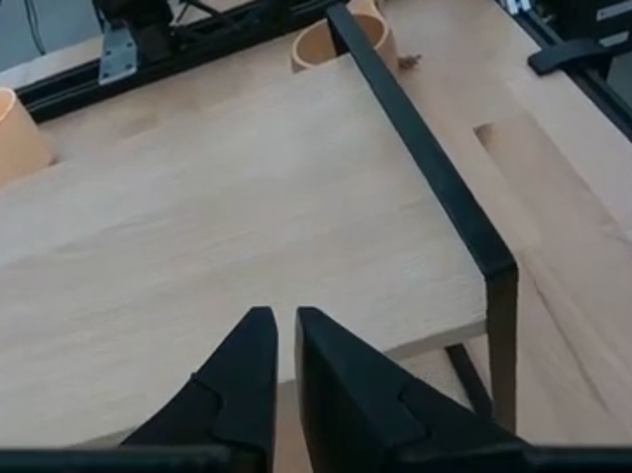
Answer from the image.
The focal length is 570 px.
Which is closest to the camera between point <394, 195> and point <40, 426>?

point <40, 426>

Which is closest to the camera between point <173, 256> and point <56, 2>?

point <173, 256>

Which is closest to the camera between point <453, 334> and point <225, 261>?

point <453, 334>

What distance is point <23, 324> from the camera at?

approximately 263 mm

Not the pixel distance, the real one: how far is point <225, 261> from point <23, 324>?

approximately 108 mm

